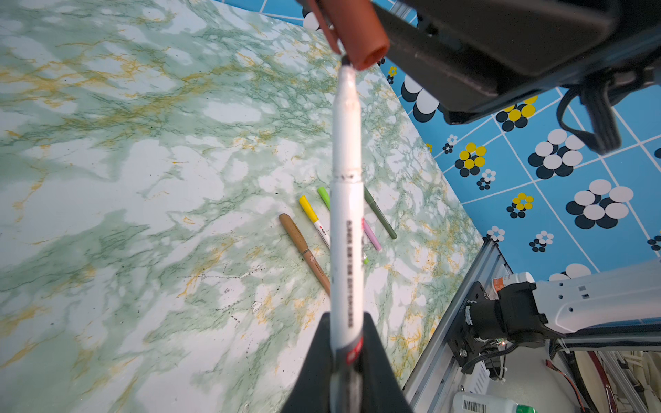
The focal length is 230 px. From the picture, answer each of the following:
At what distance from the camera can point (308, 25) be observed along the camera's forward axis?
630 mm

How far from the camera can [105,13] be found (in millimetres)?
306

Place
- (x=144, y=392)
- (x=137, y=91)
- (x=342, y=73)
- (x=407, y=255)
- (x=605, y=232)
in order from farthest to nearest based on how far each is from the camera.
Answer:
(x=605, y=232) → (x=407, y=255) → (x=137, y=91) → (x=144, y=392) → (x=342, y=73)

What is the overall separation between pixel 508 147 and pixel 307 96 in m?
0.55

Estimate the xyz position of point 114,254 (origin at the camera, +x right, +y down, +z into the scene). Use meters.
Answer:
(-0.215, 0.056, 0.216)

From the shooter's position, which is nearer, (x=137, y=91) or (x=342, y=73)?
(x=342, y=73)

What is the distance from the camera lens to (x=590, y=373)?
2.109ft

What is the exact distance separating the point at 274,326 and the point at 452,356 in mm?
332

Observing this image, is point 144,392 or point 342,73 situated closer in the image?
point 342,73

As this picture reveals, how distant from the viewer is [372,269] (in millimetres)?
388

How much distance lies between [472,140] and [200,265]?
2.374ft

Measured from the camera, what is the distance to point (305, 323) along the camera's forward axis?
29.0cm

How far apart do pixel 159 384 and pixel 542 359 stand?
78.3cm

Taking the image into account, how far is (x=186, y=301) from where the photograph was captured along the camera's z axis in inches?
9.12

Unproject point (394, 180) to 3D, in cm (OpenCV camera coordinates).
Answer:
(11.5, -2.4, 53.9)

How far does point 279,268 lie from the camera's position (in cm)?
29.9

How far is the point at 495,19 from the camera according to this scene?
62mm

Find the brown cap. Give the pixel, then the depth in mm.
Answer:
(360, 39), 59 mm
